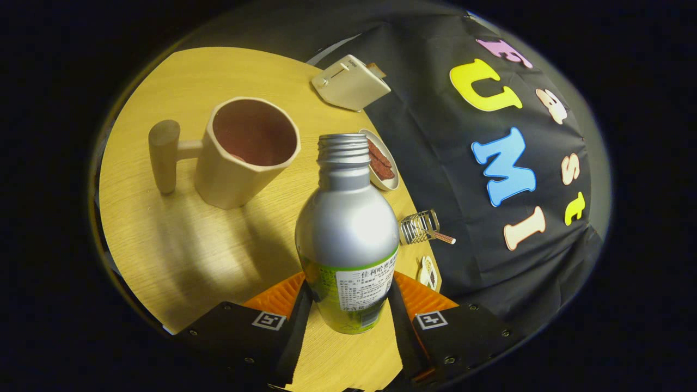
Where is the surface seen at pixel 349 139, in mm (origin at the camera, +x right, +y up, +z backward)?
(-2, 35, -80)

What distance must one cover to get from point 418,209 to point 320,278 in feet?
2.53

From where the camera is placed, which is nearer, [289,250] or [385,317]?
[289,250]

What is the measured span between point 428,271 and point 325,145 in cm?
56.9

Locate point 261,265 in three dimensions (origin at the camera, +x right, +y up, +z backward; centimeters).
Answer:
(-10.8, -8.5, -18.1)

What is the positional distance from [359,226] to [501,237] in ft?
2.90

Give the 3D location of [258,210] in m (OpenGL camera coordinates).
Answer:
(-0.122, -0.011, -0.209)

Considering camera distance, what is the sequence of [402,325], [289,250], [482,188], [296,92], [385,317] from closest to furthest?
1. [402,325]
2. [289,250]
3. [385,317]
4. [296,92]
5. [482,188]

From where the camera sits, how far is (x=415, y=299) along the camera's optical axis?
94mm

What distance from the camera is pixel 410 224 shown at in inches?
17.10

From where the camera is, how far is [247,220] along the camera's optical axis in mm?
192

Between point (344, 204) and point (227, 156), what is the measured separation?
0.09 meters

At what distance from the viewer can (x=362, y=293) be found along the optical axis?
94mm

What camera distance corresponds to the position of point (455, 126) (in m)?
0.59

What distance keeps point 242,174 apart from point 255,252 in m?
0.12

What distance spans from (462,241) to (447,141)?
52.6 cm

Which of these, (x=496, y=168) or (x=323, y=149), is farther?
(x=496, y=168)

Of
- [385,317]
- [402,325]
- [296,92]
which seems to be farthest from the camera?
[296,92]

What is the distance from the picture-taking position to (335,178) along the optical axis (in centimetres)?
8.4

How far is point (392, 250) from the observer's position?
9.3 centimetres

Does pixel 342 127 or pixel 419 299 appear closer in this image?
pixel 419 299

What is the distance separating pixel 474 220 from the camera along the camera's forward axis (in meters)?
0.67

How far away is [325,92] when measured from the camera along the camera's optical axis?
1.274 ft
